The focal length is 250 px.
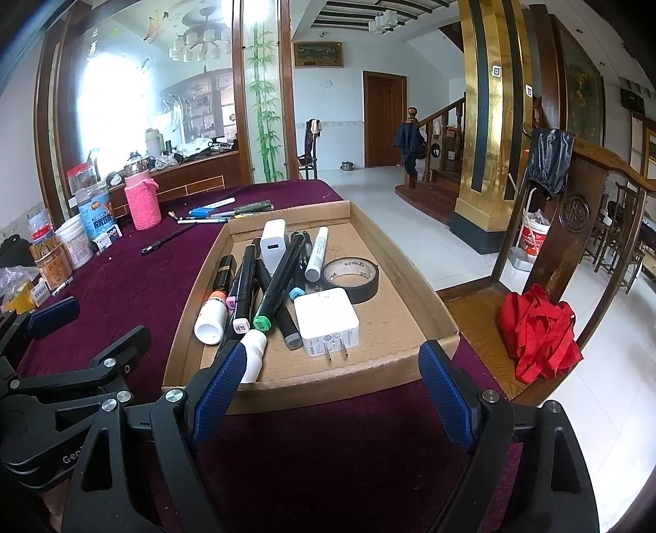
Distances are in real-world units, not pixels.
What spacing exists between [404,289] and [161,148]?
1.497 m

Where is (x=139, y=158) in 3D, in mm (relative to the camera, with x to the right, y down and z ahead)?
(-452, -281, 424)

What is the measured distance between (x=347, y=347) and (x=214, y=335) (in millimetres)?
112

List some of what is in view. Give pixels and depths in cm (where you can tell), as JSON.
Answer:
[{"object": "cardboard tray", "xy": [402, 328], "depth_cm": 20.4}, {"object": "orange band", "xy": [218, 296]}]

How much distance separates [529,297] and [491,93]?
5.531ft

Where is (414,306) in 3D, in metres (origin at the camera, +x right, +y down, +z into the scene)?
(0.075, 0.026, 0.212)

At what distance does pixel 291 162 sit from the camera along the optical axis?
125.7 cm

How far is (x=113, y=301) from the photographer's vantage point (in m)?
0.265

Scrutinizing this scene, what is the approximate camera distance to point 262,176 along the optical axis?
1.339m

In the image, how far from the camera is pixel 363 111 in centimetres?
404.4

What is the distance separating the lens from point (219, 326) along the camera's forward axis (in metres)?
0.194

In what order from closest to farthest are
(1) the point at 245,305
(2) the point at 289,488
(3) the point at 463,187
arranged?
(2) the point at 289,488
(1) the point at 245,305
(3) the point at 463,187

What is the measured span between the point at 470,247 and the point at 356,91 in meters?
3.812

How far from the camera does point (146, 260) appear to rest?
0.363 metres

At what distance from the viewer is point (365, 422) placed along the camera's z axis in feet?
0.474

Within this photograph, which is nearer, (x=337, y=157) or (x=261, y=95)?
(x=261, y=95)

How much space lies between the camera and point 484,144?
146.8 cm
